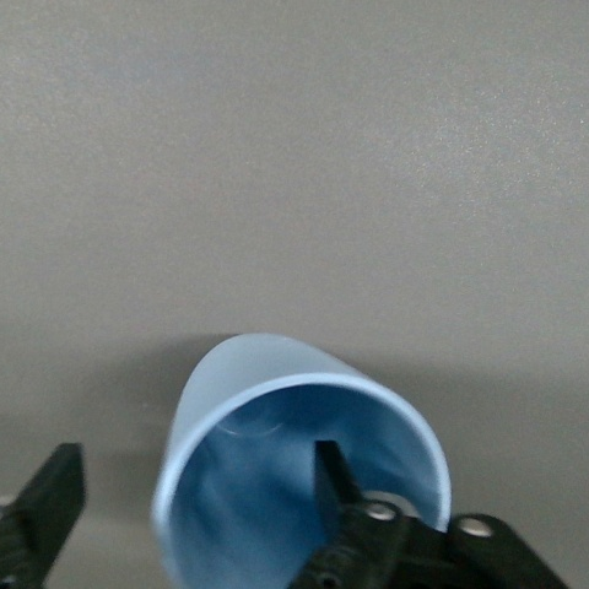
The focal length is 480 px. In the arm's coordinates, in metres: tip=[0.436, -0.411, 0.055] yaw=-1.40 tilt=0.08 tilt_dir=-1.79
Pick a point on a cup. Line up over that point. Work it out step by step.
Cup: pixel (250, 374)
Where the gripper would land: (199, 474)
Offset right in the picture ≈ 0.017 m
Offset up in the picture ≈ 0.041 m
Picture right, in the arm's axes = (cos(yaw), sin(yaw)) = (cos(-1.40), sin(-1.40)) = (0.170, -0.985)
Picture up, in the arm's axes = (-sin(yaw), cos(yaw)) = (0.985, 0.170)
Move = offset right · picture right + offset up · picture up = 0.017 · (0.170, -0.985) + 0.041 · (0.985, 0.170) = (0.043, -0.010) m
New position = tip + move = (0.436, -0.411) + (0.043, -0.010) = (0.479, -0.421) m
Length of the move = √(0.043² + (-0.010)²) = 0.044 m
Lined up to begin with (within 0.02 m)? 0.044 ≥ 0.02, so no
